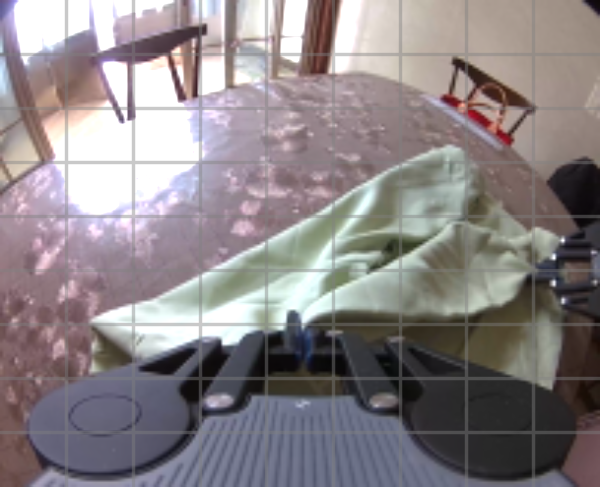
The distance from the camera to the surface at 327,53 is 217 centimeters.
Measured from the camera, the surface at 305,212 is 35 centimeters away.
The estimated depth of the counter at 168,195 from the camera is 34 centimeters.
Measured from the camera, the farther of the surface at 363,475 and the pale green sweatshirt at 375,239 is the pale green sweatshirt at 375,239.
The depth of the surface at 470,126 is 61 centimeters.
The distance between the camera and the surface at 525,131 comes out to 119 centimeters.
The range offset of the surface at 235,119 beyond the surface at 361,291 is 26 centimeters.
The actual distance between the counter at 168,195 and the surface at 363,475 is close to 38 centimeters.
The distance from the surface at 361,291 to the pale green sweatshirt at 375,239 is 9 centimeters.
